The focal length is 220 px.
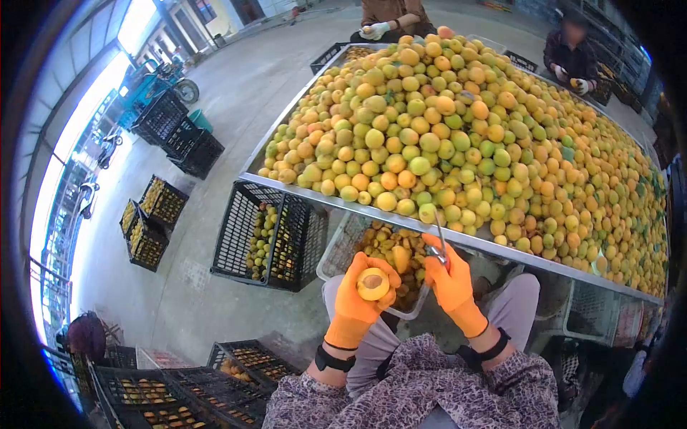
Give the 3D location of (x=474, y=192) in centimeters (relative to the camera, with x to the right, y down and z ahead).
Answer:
(29.4, -5.1, 46.8)

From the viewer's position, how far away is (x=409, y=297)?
2.551ft

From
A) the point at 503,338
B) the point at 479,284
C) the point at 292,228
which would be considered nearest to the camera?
the point at 503,338

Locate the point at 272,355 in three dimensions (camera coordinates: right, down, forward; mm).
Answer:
(-363, 649, 803)

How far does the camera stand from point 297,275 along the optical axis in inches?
37.72

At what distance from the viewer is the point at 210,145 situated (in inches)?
53.73

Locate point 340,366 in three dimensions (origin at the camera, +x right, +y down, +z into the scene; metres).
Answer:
(-0.019, 0.253, 0.300)

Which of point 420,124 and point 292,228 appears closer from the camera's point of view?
point 420,124

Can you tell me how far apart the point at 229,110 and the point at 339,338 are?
2172 mm

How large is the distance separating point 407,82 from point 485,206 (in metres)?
0.37

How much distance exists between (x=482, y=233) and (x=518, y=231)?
10.5cm

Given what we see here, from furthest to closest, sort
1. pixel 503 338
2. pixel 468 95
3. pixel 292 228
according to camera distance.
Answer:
pixel 292 228
pixel 468 95
pixel 503 338

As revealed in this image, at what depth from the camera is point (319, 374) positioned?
292 millimetres

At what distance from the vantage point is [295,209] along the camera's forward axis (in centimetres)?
101.3

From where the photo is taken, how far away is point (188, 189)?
1.39 m

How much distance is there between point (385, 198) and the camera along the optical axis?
1.737 ft

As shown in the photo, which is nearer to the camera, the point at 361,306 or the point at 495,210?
the point at 361,306

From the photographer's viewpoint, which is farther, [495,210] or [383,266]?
[495,210]

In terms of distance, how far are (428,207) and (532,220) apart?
0.32 m

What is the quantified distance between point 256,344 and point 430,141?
1.09 meters

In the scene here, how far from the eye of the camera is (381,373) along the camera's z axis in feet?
1.26

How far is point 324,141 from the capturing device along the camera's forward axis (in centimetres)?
57.3

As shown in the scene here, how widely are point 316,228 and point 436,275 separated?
817 millimetres
